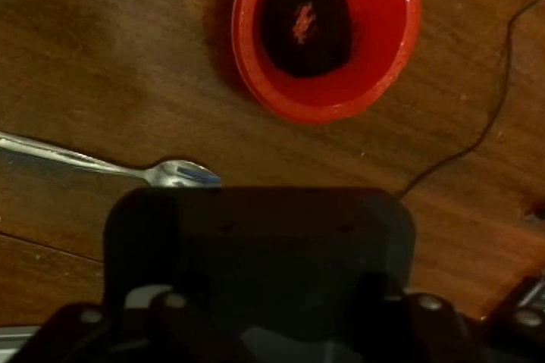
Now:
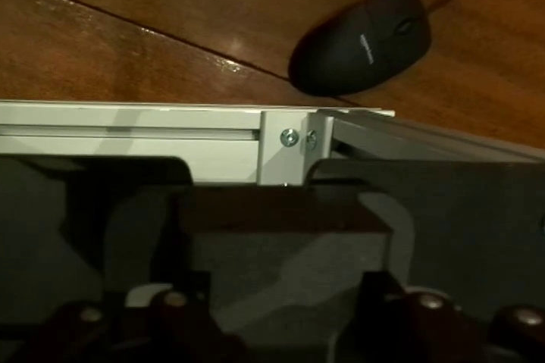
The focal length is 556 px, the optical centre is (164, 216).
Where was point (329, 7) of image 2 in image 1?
hidden
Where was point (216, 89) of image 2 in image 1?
hidden
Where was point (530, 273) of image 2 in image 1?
out of view
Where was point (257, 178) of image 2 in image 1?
out of view
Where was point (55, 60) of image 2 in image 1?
[39, 294]
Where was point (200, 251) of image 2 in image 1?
moved
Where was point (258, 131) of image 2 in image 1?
hidden
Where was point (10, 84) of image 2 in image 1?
out of view
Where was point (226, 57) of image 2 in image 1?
hidden
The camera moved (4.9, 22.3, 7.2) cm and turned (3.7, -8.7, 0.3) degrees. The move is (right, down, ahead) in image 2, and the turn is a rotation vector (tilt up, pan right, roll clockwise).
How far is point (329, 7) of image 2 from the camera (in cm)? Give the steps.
Same point in image 1: hidden, so can't triangulate
Estimated depth: about 43.0 cm
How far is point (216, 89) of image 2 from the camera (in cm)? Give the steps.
Same point in image 1: hidden, so can't triangulate
Estimated depth: about 44.1 cm
